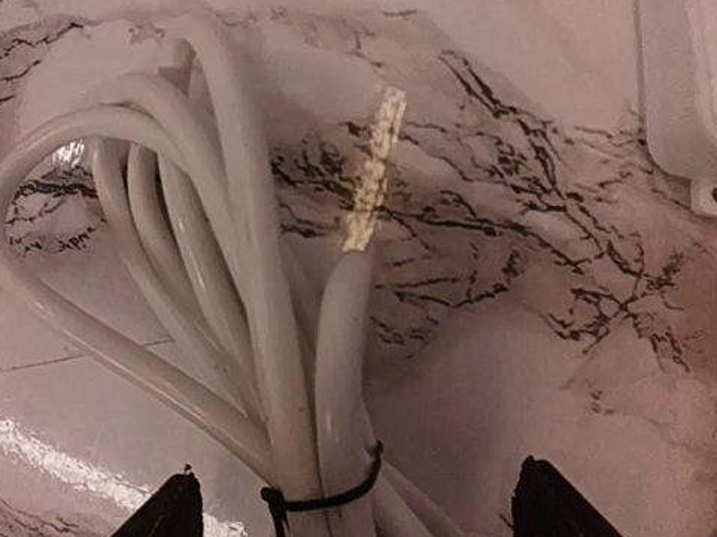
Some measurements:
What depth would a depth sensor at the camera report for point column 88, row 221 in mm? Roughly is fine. 121
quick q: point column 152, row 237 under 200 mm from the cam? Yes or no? yes
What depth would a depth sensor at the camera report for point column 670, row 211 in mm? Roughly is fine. 111
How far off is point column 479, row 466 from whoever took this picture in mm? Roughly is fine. 112
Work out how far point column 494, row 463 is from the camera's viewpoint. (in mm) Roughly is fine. 112
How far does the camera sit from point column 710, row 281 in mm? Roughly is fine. 110
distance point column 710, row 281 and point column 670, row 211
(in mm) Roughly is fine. 21
